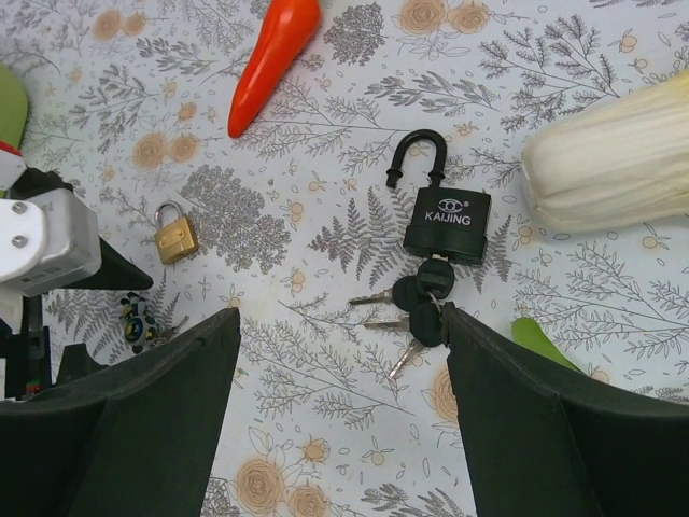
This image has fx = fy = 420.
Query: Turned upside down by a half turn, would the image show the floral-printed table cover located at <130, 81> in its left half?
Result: no
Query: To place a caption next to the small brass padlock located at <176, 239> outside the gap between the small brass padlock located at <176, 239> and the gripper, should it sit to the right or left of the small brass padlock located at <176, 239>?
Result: left
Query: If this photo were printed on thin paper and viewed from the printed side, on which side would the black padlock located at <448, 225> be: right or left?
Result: right
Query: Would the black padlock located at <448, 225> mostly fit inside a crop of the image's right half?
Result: yes
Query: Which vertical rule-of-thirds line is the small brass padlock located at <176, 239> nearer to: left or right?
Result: left
